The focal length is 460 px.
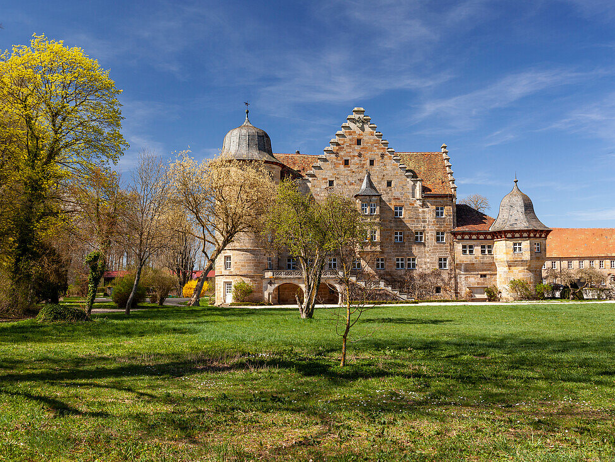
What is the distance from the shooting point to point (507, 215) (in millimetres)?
43262

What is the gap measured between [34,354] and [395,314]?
1822 cm

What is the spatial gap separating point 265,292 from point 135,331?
23386 mm

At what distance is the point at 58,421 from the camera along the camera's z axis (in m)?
6.22

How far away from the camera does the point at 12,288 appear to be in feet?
73.7

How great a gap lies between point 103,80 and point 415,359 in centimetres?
2314

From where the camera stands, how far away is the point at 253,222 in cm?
3365

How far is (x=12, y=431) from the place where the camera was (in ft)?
19.2

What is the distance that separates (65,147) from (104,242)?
5.95m

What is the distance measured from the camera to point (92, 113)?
1010 inches

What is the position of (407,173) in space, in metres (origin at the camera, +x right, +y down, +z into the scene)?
(9.69, -5.60, 44.46)

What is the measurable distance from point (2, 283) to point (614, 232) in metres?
73.0

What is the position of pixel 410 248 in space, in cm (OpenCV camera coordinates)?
(993, 170, 4417)

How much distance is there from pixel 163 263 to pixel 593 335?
59.7 m

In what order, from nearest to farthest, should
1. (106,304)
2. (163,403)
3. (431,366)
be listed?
1. (163,403)
2. (431,366)
3. (106,304)

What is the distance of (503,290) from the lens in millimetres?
42679

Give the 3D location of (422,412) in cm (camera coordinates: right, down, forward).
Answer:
(168, 266, 675)

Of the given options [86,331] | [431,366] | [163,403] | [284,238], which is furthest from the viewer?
[284,238]

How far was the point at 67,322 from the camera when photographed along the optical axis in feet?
59.5

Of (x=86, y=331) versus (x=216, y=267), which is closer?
(x=86, y=331)

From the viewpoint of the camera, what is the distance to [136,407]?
695 cm

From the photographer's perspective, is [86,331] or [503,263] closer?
[86,331]
